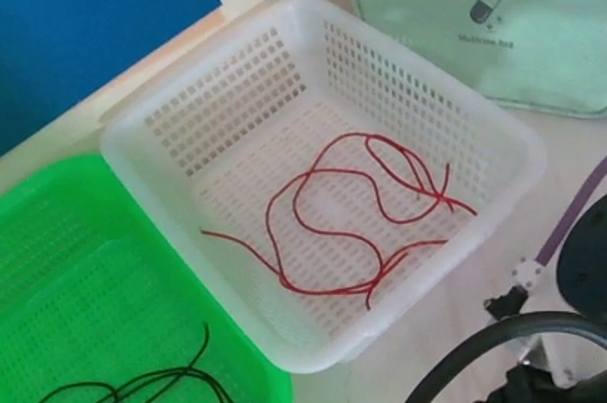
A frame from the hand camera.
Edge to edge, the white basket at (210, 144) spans 26.3 centimeters.
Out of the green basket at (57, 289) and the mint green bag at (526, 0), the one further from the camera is the green basket.
